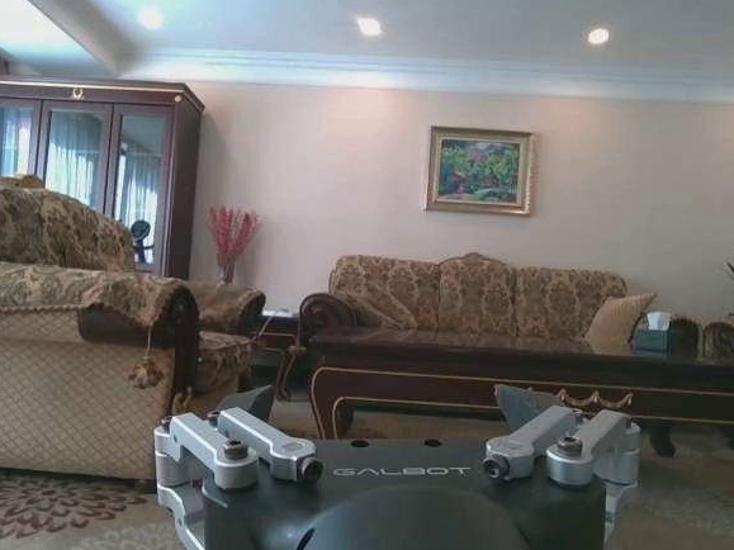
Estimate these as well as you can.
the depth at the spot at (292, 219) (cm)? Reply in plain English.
Relative to the camera, the spot at (292, 219) sits at a depth of 378.3 centimetres.
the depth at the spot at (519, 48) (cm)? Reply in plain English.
Relative to the camera, the spot at (519, 48) sits at a depth of 359.5 centimetres.
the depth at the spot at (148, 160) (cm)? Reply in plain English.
Relative to the camera, the spot at (148, 160) sits at a depth of 345.2 centimetres.
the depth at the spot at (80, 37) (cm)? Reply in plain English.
Relative to the camera, the spot at (80, 37) sits at a depth of 339.3 centimetres.
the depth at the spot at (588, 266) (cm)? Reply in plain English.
Relative to the camera, the spot at (588, 266) sits at a depth of 371.7 centimetres.
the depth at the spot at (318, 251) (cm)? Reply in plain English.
Relative to the camera, the spot at (318, 251) sits at a depth of 376.6 centimetres.
